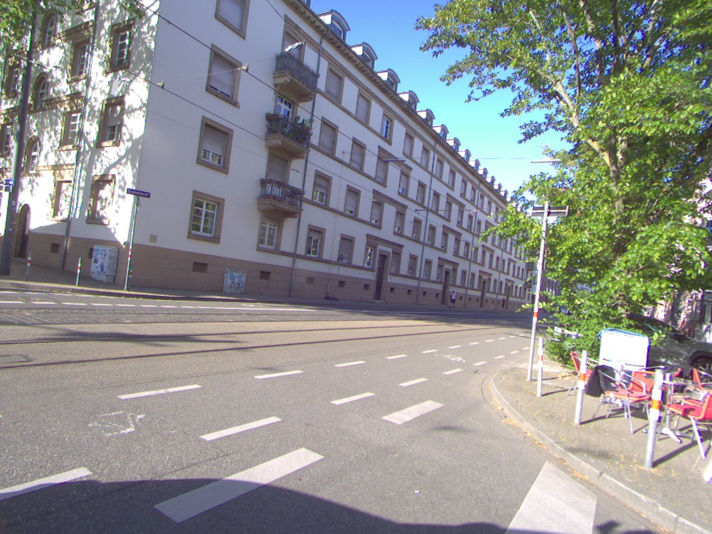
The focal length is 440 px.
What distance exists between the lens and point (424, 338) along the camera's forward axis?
1441 centimetres

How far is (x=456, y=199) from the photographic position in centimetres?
4712

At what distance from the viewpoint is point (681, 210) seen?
7.42 meters

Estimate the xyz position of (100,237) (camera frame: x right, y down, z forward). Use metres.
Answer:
(-10.62, -1.16, 18.29)

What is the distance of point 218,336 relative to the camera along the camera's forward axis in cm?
937

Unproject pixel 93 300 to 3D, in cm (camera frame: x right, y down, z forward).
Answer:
(-773, 95, 1289)

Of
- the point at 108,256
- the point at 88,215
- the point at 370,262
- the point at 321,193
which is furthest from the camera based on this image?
the point at 370,262

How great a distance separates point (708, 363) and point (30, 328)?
1462 cm

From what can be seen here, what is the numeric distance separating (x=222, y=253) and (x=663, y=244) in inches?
709

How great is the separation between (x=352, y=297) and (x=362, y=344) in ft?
66.3

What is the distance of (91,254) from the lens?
61.5 feet

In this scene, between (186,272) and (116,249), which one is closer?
(116,249)

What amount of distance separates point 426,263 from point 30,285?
3312 centimetres

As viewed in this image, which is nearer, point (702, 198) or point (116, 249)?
point (702, 198)

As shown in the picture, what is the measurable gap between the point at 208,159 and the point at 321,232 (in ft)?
30.3

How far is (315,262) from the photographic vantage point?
27240 mm

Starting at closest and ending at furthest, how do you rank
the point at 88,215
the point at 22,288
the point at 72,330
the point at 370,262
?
the point at 72,330 < the point at 22,288 < the point at 88,215 < the point at 370,262

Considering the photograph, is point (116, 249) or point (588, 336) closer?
point (588, 336)

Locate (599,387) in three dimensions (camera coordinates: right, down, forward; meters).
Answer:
(3.43, 1.63, 6.15)

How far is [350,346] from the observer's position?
34.2ft

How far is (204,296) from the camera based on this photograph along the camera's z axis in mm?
18720

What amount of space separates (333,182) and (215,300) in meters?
12.5

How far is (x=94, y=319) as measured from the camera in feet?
30.8
